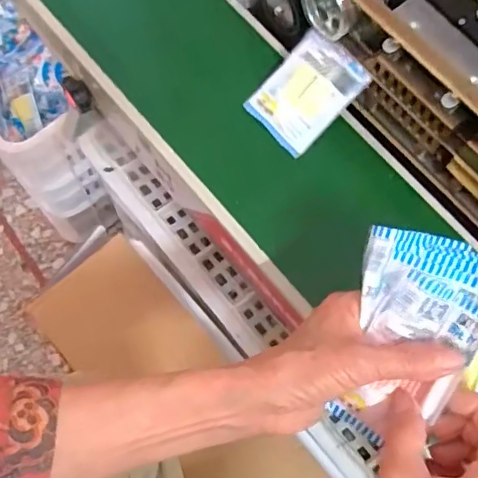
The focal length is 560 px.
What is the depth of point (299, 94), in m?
0.466
